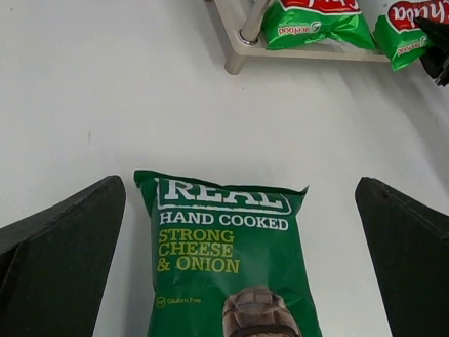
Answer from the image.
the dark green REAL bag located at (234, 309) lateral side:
left
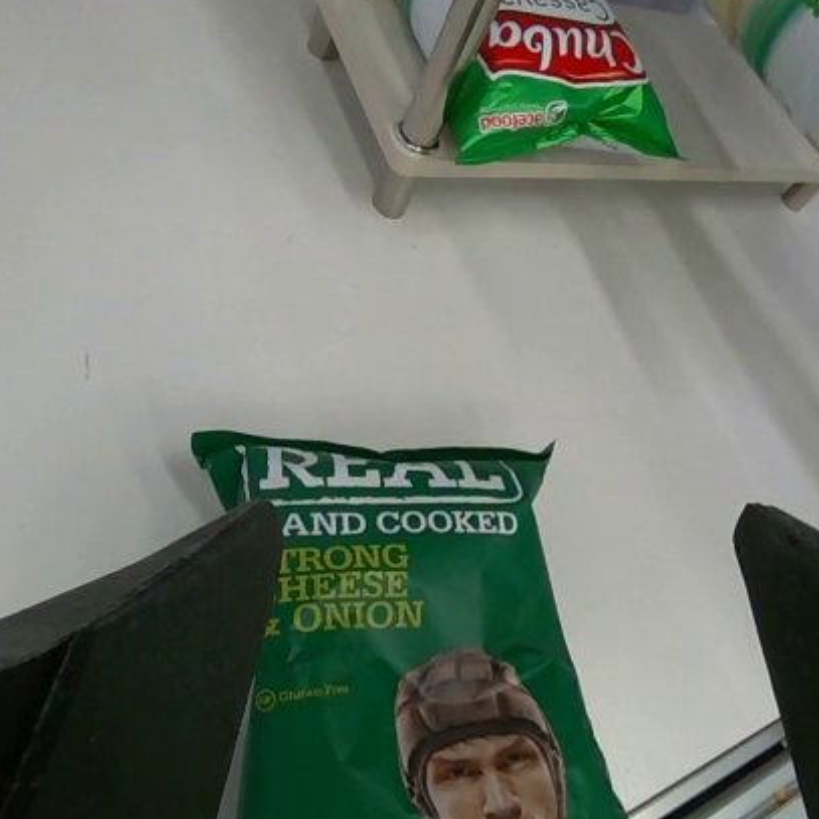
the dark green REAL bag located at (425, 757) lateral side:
left
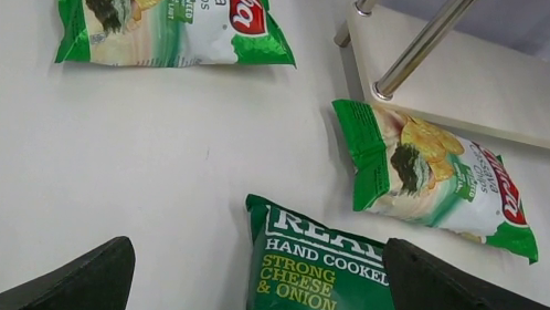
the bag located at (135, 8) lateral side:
left
